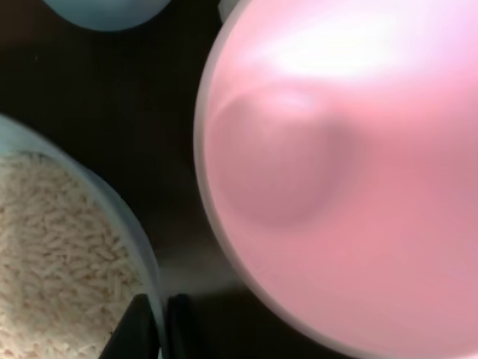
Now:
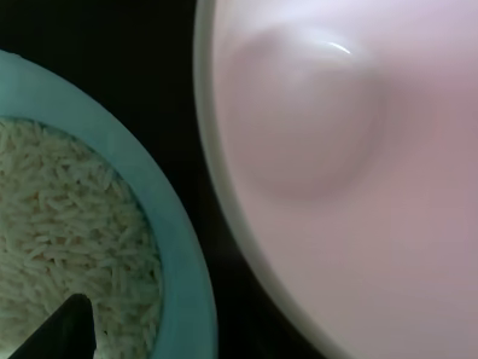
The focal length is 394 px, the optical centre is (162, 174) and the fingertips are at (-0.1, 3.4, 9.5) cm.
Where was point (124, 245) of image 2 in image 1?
[117, 255]
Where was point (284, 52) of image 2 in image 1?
[260, 109]
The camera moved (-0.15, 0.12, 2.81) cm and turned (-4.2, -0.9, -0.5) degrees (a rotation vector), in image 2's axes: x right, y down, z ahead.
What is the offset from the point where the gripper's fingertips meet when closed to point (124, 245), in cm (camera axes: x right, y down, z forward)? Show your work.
In image 1: (117, 255)
Lens distortion: too large to triangulate
Estimated depth ≈ 11.2 cm
Right of the camera = (x − centre x) × depth / focal length = (124 − 162) × 11.2 / 394 = -1.1 cm
Down from the camera = (y − centre y) × depth / focal length = (245 − 174) × 11.2 / 394 = 2.0 cm
From the fingertips = (right, down, depth) − fingertips = (-1.1, 2.0, 11.2) − (-0.1, 3.4, 9.5) = (-1.0, -1.4, 1.7) cm
Between the fingers? no
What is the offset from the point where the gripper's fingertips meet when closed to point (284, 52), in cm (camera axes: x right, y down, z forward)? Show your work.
In image 1: (260, 109)
Lens distortion: small
Corrected for the turn = (260, 109) rotated by (4.2, 0.9, 0.5) degrees = (269, 79)
Parallax in y = 79 − 52 = 27 px
Pixels from centre = 79 − 174 = -95 px
Depth = (focal length × move down − pixels from centre × move ahead) / parallax = (394 × 0.12 − (-95) × 2.81) / 27 = (47.28 − (-266.95)) / 27 = 314.23 / 27 = 11.6 cm
Right of the camera = (x − centre x) × depth / focal length = (284 − 162) × 11.6 / 394 = 3.6 cm
Down from the camera = (y − centre y) × depth / focal length = (52 − 174) × 11.6 / 394 = -3.6 cm
From the fingertips = (right, down, depth) − fingertips = (3.6, -3.6, 11.6) − (-0.1, 3.4, 9.5) = (3.7, -7.0, 2.1) cm
Between the fingers? no
